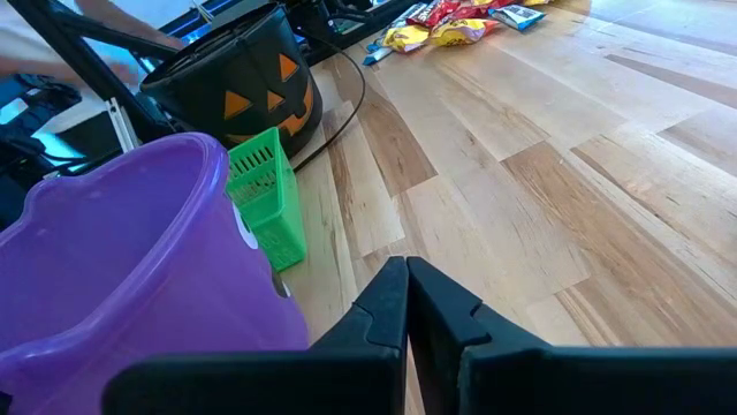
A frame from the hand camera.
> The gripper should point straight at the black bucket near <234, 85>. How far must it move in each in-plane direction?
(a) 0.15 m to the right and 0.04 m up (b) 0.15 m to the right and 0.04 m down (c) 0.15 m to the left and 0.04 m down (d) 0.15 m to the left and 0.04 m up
d
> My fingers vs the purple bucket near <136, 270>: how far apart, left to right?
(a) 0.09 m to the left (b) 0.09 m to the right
a
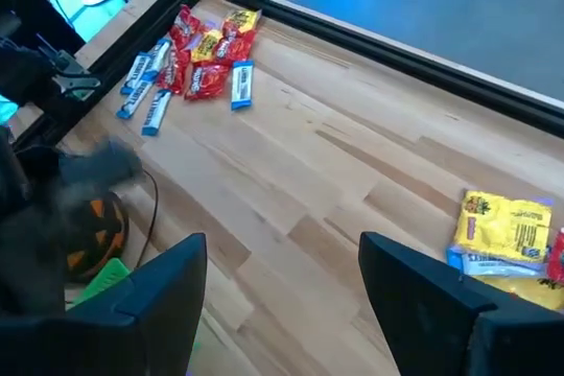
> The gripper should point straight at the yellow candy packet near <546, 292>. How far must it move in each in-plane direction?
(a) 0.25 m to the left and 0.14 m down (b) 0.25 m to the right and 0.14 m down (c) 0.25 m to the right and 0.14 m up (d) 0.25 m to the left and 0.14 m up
b
